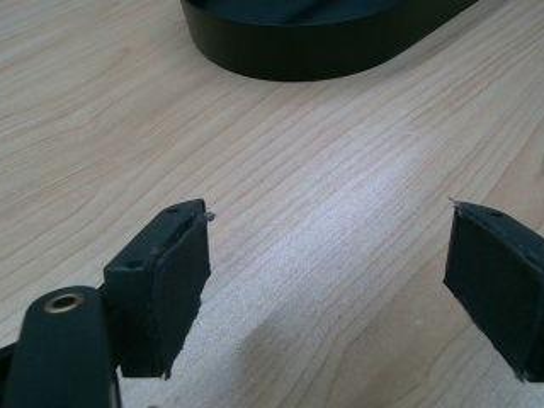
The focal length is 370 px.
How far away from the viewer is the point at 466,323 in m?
0.11

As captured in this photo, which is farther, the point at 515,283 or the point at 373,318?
the point at 373,318

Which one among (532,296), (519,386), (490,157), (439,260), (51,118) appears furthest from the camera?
(51,118)

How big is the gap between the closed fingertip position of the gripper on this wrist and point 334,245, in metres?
0.03

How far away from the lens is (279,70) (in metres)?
0.19

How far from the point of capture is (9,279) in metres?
0.15

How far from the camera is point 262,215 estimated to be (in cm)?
14.9

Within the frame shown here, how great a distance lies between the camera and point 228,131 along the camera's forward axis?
17.9cm

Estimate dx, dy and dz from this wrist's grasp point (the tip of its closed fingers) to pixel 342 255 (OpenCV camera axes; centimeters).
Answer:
(1.0, 1.1, 2.1)

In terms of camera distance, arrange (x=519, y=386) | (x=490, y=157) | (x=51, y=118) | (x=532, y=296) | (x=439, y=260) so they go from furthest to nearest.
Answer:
(x=51, y=118)
(x=490, y=157)
(x=439, y=260)
(x=519, y=386)
(x=532, y=296)

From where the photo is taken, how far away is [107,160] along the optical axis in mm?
178

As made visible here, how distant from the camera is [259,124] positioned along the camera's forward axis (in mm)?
179

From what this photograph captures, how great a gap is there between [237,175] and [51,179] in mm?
88

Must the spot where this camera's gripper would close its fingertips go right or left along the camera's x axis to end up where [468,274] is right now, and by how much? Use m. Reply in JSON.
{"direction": "right", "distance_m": 0.031}

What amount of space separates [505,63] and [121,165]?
19.8cm

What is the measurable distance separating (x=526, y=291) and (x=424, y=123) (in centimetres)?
11.5

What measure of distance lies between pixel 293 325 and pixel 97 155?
0.12 m

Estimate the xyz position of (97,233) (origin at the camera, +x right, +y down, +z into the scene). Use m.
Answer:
(-0.071, 0.012, 0.155)

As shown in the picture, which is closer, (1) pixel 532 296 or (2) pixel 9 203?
(1) pixel 532 296

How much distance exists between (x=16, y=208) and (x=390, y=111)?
176 millimetres

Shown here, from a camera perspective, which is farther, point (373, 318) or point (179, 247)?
point (373, 318)

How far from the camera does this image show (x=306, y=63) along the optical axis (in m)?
0.19

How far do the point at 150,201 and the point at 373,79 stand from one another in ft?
0.41

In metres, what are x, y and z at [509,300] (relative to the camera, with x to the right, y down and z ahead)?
(0.048, 0.019, 0.071)

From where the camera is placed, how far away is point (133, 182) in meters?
0.17

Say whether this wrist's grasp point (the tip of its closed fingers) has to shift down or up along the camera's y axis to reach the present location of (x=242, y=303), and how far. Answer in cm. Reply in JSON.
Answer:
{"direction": "down", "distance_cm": 2.7}

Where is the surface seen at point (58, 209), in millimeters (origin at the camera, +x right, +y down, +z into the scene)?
(-92, 3, 165)
